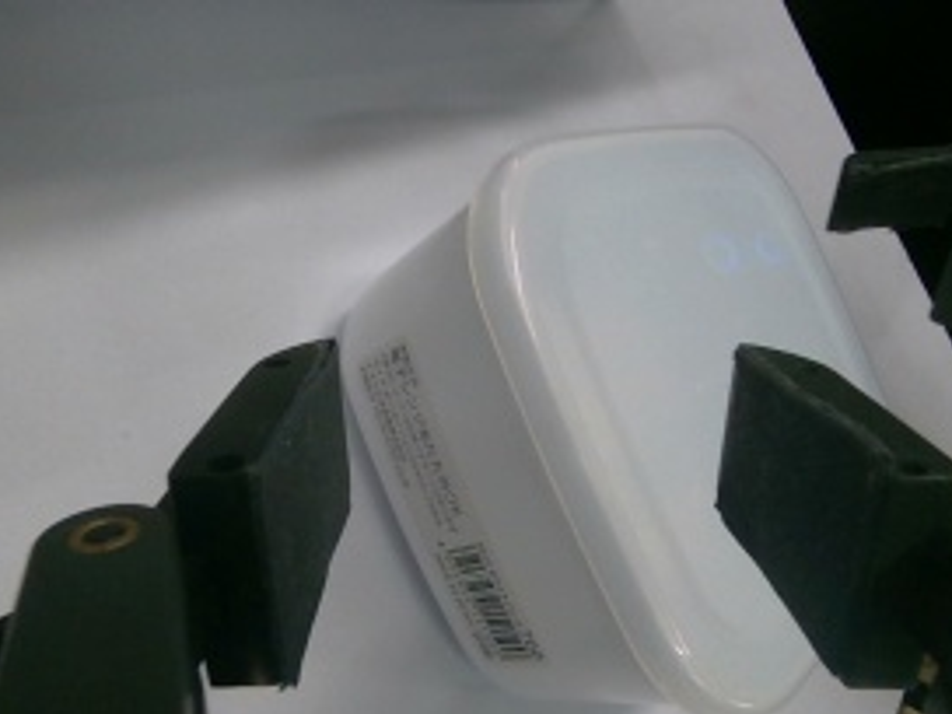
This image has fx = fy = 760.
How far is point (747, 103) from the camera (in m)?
0.374
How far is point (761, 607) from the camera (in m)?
0.142
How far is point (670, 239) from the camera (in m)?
0.159
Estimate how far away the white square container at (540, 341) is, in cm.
13.3
